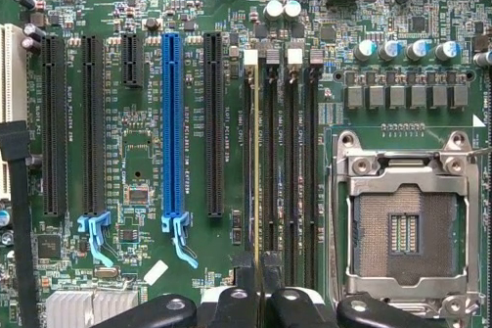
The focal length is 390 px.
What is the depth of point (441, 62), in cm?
19.5
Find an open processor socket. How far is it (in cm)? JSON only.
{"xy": [402, 231], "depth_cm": 19.4}
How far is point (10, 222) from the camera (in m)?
0.20
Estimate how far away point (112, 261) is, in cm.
20.1
